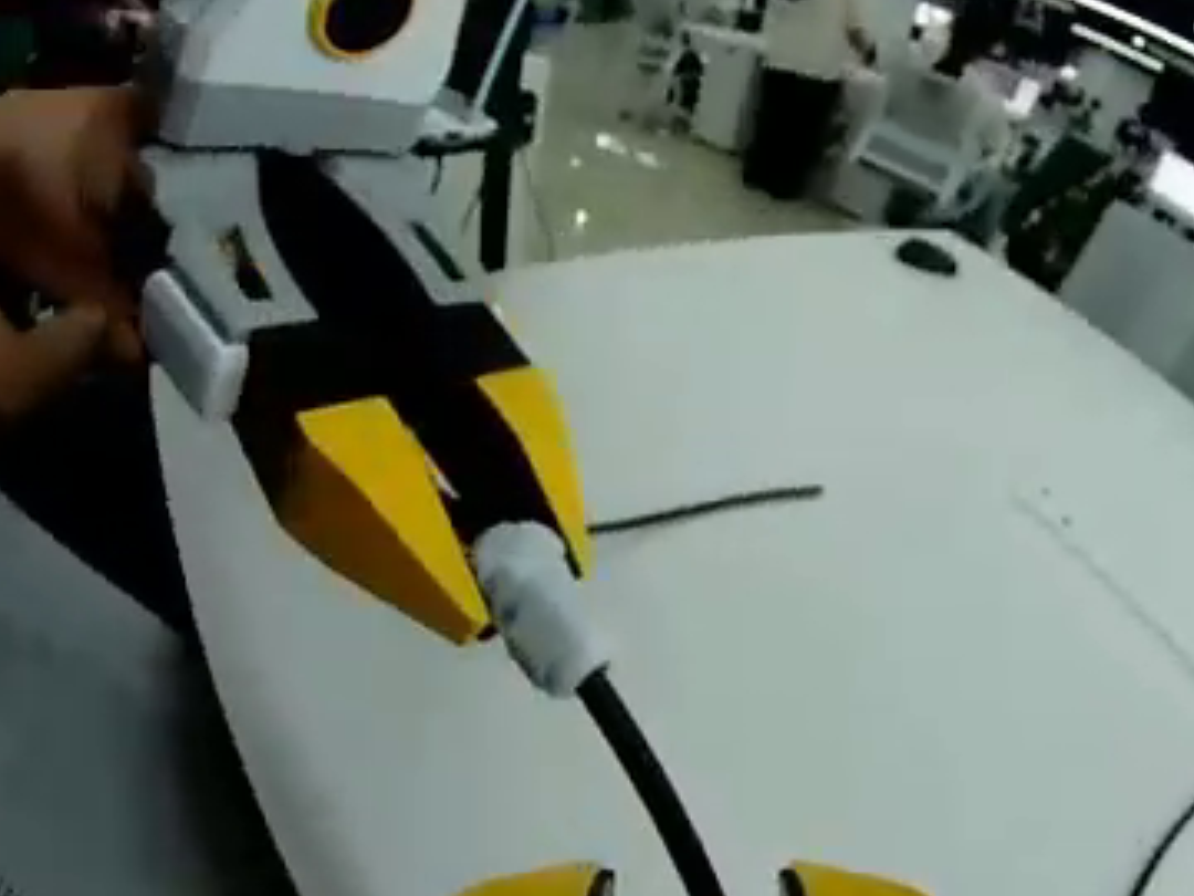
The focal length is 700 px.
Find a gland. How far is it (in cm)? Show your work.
Position in the image: (522, 595)
Opposite edges: (506, 526), (571, 696)
Span in the image = sqrt((571 - 506)^2 + (696 - 526)^2) = 182 px
Physical span: about 3.3 cm
Distance = focal length * physical span / span in the image = 700 * 3.3 / 182 = 12.7 cm
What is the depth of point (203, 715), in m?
0.287
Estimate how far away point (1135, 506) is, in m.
0.585
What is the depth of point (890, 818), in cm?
31.8
